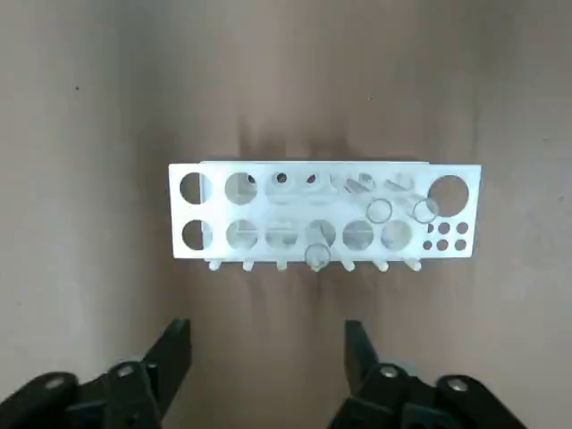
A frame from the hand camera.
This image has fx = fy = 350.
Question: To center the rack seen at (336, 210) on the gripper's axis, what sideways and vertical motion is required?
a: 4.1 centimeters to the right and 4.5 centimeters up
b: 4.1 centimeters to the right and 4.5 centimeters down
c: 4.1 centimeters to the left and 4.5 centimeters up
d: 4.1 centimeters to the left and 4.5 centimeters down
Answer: a: 4.1 centimeters to the right and 4.5 centimeters up

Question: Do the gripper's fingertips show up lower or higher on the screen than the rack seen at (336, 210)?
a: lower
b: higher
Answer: a: lower

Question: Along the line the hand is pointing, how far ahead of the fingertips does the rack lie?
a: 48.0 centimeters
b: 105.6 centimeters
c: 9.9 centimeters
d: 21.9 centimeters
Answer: c: 9.9 centimeters

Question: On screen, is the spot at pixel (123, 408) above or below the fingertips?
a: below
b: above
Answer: a: below

